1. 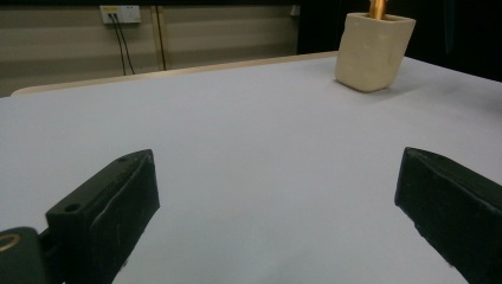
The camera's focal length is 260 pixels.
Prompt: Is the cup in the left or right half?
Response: Right

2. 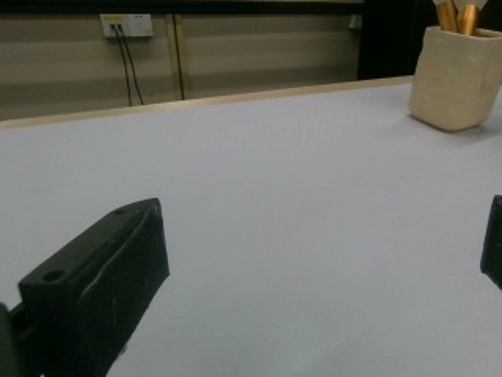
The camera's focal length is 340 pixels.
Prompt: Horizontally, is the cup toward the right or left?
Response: Right

